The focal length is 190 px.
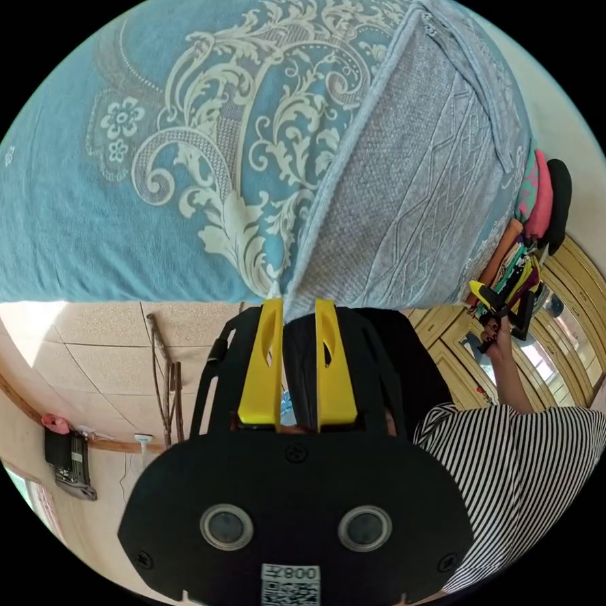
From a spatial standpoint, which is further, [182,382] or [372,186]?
[182,382]

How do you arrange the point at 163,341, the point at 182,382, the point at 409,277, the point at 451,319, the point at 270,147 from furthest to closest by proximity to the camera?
the point at 451,319
the point at 182,382
the point at 163,341
the point at 409,277
the point at 270,147

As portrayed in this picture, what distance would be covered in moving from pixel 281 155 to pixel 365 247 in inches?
7.60

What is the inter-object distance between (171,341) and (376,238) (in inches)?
54.54

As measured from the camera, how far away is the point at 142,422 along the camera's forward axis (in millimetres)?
1678

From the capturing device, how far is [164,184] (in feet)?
0.48

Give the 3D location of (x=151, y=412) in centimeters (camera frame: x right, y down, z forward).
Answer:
(-177.7, 128.1, 157.7)

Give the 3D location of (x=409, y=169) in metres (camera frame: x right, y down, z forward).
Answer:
(0.176, -0.219, 0.241)

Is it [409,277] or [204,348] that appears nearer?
[409,277]

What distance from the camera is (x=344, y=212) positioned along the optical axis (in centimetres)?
24.2

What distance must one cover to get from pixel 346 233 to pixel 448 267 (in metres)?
0.43

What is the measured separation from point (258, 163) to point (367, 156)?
0.470ft

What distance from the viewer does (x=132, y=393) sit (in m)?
1.28

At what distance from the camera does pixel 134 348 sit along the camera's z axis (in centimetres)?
101.7

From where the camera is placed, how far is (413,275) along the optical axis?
41.5 centimetres

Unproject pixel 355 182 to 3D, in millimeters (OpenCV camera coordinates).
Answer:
(71, -160, 220)

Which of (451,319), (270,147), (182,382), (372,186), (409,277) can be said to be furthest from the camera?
(451,319)

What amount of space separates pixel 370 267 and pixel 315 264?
4.65 inches

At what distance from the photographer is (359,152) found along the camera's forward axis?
0.19 meters

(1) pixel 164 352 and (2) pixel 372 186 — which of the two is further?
(1) pixel 164 352

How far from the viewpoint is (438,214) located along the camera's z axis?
1.084ft

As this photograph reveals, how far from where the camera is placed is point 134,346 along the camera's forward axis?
39.84 inches

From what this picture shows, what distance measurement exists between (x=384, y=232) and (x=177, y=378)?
1511mm
